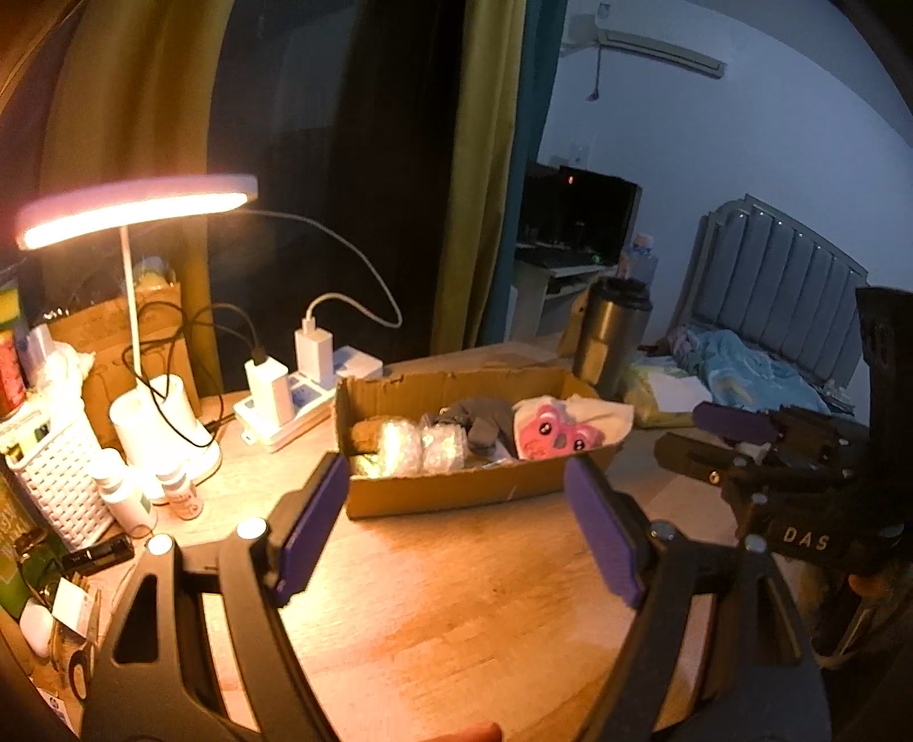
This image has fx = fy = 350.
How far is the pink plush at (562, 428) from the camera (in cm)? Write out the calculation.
True span ≈ 7.0 cm
Endpoints: (518, 436), (588, 424)
Span in pixels = √((588 − 518)² + (436 − 424)²) = 71 px
Distance = focal length × true span ÷ span in pixels = 350 × 7.0 ÷ 71 = 34.5 cm
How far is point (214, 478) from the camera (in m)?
0.27
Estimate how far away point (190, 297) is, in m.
0.35
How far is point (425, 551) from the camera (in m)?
0.26
